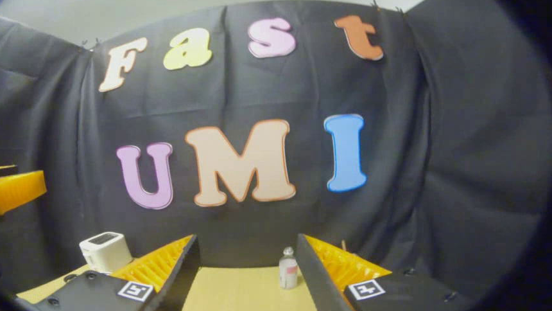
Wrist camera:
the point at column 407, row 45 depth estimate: 29.7 inches
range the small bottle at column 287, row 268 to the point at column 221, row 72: 32.1 inches
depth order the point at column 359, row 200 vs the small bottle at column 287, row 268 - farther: The point at column 359, row 200
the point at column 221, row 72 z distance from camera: 28.0 inches
